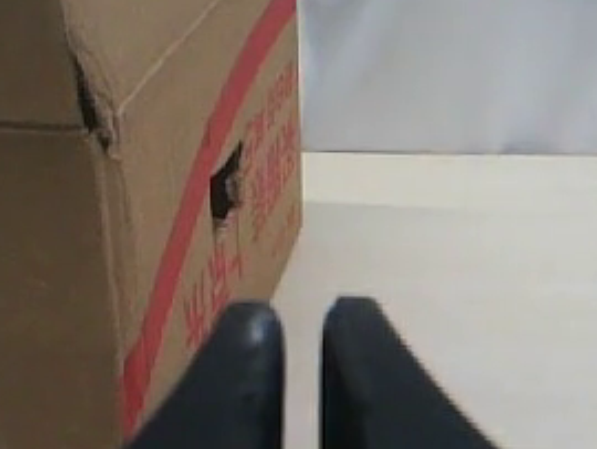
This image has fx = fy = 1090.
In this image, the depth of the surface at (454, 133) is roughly 69.4 cm.
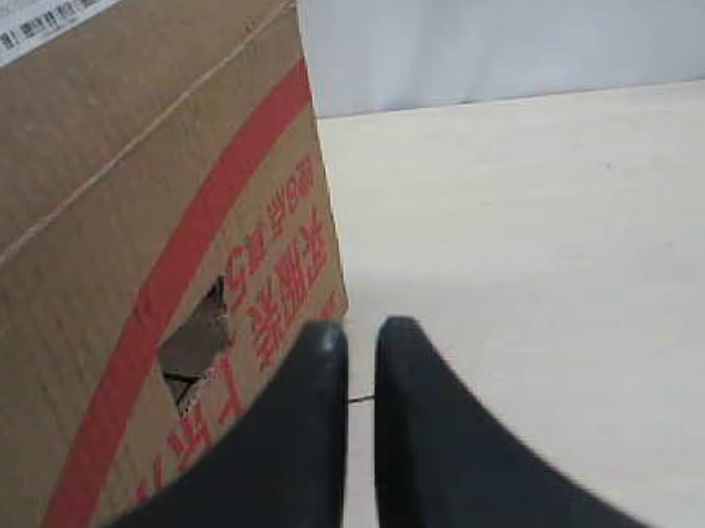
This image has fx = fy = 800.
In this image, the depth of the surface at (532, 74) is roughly 67.1 cm.
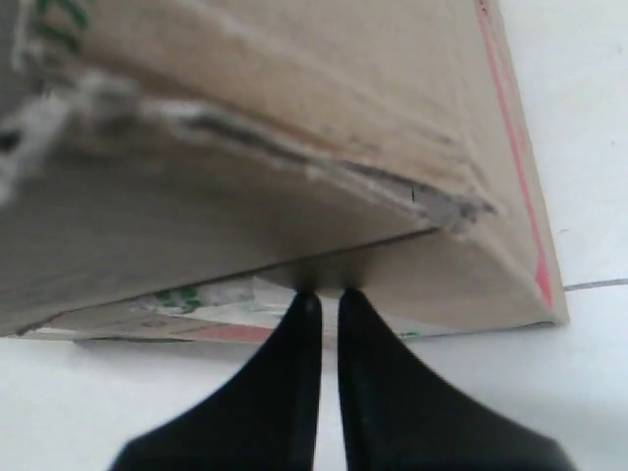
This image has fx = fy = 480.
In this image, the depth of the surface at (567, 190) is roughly 24.4 cm.
